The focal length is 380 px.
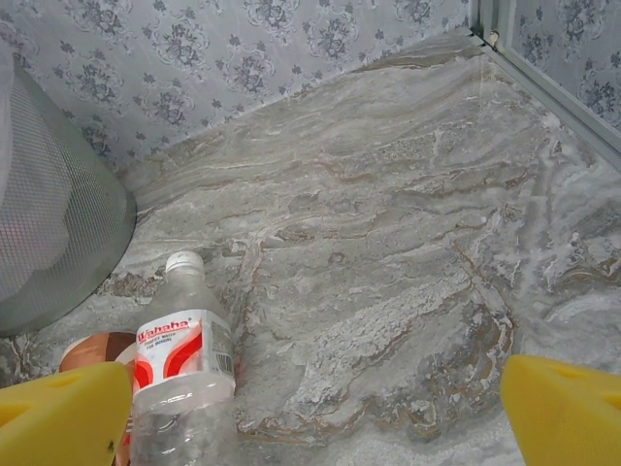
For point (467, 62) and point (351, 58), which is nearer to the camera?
point (467, 62)

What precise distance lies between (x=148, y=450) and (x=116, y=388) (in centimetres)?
19.0

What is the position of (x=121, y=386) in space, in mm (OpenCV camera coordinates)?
(-46, 37, 91)

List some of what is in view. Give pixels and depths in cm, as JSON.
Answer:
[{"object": "red-and-white bottle", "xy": [179, 359], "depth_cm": 24.4}, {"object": "brown bottle", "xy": [92, 349], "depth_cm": 26.5}]

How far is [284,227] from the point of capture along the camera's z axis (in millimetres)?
364

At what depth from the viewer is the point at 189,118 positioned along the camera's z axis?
20.28 inches

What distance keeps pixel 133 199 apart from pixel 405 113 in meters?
0.332

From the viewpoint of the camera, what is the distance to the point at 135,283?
379 mm

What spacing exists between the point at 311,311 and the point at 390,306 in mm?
62

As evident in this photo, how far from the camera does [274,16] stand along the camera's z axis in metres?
0.443

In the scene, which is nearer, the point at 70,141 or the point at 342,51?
the point at 70,141

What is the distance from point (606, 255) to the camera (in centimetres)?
26.0

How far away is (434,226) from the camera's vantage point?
1.035ft

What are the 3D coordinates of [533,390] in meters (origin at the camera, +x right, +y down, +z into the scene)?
(0.048, 0.034, 0.082)

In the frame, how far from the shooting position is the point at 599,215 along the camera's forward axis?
0.278 m

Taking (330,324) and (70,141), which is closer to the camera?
(330,324)

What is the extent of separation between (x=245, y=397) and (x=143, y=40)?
1.321ft

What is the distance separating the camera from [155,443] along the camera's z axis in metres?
0.240
